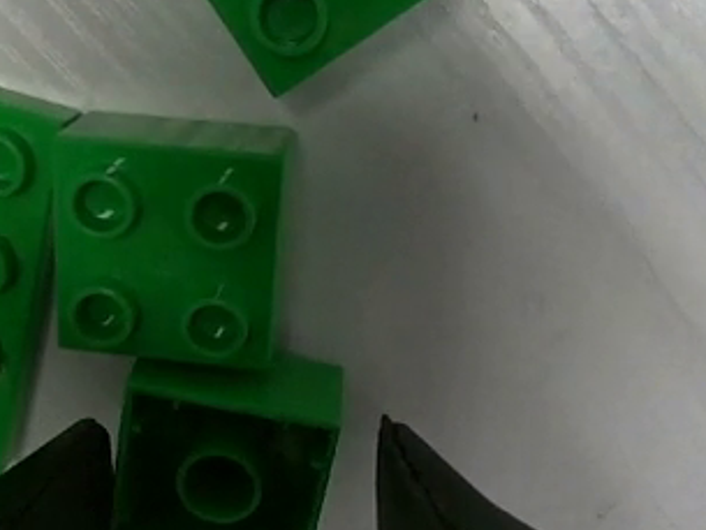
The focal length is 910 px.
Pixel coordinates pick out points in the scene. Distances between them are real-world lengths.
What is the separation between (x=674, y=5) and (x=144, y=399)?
93mm

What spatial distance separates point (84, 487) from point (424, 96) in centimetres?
7.6

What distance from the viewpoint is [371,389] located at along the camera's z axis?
0.501 ft

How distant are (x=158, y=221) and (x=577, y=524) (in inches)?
3.64

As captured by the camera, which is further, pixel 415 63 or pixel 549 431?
pixel 549 431

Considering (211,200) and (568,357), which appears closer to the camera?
(211,200)

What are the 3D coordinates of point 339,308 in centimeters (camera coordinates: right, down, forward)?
(-0.2, 0.7, 14.8)

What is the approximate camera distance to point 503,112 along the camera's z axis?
0.137 meters

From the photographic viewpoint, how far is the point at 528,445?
156 millimetres

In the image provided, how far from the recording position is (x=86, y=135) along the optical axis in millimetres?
122

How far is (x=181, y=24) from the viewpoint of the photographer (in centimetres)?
13.3

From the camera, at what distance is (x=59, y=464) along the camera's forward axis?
117mm

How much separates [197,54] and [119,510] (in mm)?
70

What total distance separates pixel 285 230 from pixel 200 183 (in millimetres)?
14

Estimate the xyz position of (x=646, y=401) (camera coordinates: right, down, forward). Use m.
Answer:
(0.049, 0.023, 0.153)

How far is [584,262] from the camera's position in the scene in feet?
0.475

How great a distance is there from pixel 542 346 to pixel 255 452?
1.98 inches

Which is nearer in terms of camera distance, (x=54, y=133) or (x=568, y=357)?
(x=54, y=133)

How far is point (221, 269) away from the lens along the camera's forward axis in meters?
0.125

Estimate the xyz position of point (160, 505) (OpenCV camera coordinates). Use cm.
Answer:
(-3.0, 3.8, 13.7)

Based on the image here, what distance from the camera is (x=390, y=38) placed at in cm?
13.4
